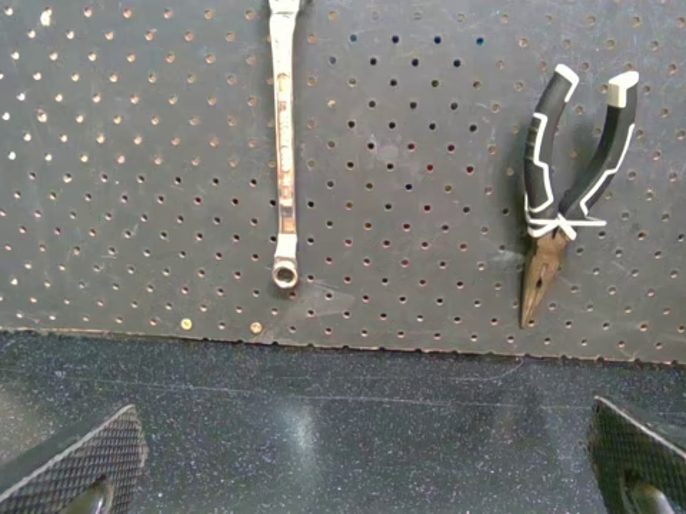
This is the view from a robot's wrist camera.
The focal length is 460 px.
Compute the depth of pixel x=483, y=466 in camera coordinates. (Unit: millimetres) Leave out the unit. 256
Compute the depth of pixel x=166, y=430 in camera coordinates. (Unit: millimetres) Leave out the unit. 278
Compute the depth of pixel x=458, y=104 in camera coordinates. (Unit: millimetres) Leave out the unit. 289
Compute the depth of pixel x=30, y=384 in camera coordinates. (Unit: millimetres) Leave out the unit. 309
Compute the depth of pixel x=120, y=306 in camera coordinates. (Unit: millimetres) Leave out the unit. 345
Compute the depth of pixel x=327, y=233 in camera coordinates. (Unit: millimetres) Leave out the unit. 318
